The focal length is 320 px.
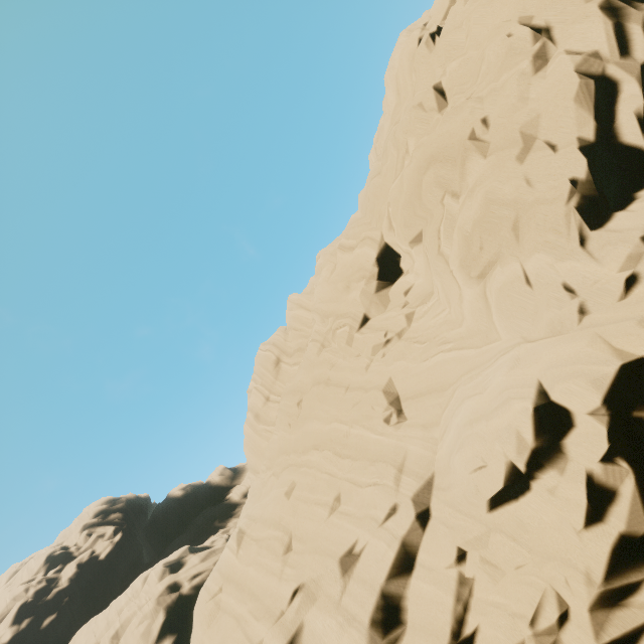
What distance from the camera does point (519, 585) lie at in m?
8.40

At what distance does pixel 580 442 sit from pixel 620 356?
229 centimetres

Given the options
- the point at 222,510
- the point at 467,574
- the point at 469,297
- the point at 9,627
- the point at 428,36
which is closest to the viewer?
the point at 467,574

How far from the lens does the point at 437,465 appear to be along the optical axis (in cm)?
1131

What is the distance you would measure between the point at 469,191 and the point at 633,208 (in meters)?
4.54

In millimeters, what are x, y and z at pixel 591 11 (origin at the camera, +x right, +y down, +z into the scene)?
(8366, -9648, 10008)

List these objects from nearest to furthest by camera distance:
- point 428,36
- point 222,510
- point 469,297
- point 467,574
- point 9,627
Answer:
point 467,574, point 469,297, point 428,36, point 9,627, point 222,510

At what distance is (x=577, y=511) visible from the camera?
797 cm

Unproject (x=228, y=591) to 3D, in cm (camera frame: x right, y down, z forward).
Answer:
(-385, 1113, 1332)

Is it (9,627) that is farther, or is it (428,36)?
(9,627)

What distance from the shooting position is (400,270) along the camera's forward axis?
59.4 feet

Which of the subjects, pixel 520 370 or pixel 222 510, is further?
pixel 222 510

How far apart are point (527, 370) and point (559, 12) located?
1188 cm

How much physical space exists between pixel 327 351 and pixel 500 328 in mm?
10695

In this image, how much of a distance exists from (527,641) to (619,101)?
14899mm

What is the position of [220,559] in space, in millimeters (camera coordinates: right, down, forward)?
(-4721, 11109, 15031)

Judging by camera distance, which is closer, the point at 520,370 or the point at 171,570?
the point at 520,370

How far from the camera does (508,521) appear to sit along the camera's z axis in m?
9.01

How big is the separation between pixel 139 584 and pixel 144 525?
97.8 ft

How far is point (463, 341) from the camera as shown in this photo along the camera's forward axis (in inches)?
512

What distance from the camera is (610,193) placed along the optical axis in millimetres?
9492

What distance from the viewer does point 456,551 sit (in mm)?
9539

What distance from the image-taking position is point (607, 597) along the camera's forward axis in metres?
7.49
